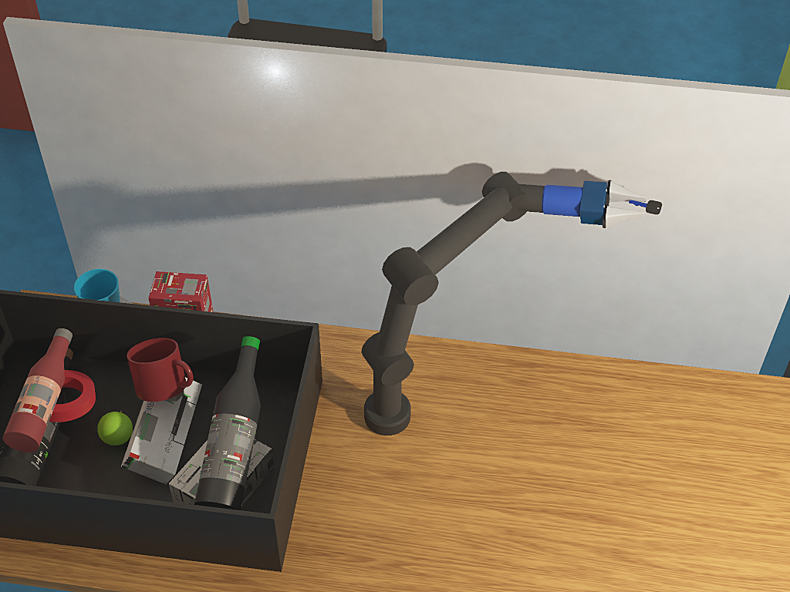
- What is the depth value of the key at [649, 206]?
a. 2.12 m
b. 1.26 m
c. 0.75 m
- a
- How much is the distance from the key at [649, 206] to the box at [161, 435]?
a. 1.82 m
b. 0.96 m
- b
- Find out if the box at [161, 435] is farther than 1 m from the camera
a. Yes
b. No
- a
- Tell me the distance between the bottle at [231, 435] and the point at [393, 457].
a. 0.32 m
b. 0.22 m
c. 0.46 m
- a
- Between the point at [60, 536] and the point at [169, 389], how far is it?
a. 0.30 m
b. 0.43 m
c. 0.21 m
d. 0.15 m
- a
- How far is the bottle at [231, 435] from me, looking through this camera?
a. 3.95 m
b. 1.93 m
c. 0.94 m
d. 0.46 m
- b
